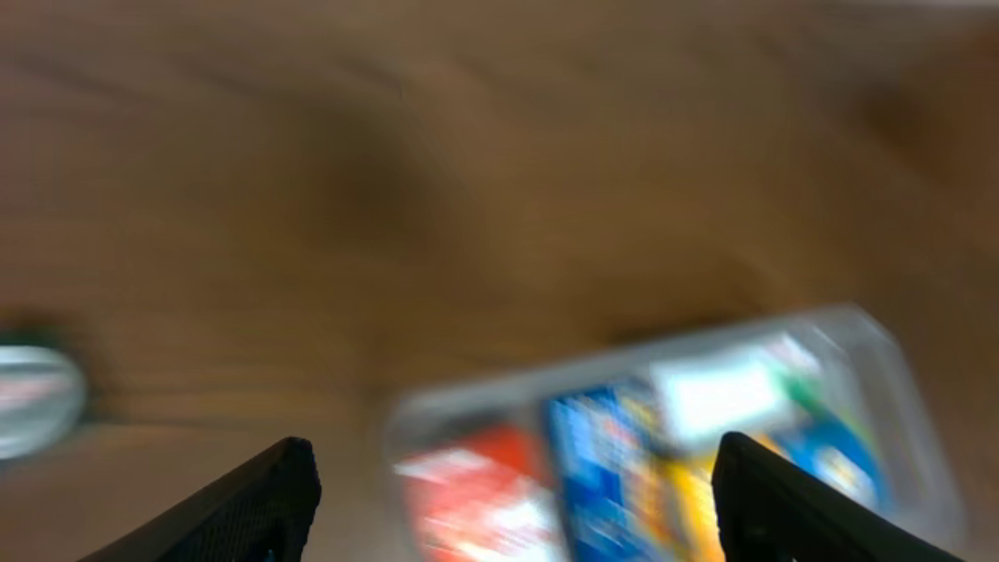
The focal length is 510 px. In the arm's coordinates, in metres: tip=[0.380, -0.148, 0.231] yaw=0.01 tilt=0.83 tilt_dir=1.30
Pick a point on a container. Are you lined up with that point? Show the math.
Container: at (868, 392)
Going straight down, the gripper lands at: (385, 457)
Gap right in the image ≈ 0.313 m
Gap up in the image ≈ 0.044 m
Image right, in the arm's axes = (cos(yaw), sin(yaw)) = (cos(0.01), sin(0.01)) = (1.000, 0.010)
Image up, in the arm's axes = (-sin(yaw), cos(yaw)) = (-0.010, 1.000)
Move = gap right × image right + gap up × image up = 0.313 × (1.000, 0.010) + 0.044 × (-0.010, 1.000) = (0.313, 0.047) m
Goal = tip + move = (0.380, -0.148) + (0.313, 0.047) = (0.693, -0.101) m
Distance to move = √(0.313² + 0.047²) = 0.317 m
Lined up (within 0.02 m)? 0.317 ≥ 0.02, so no
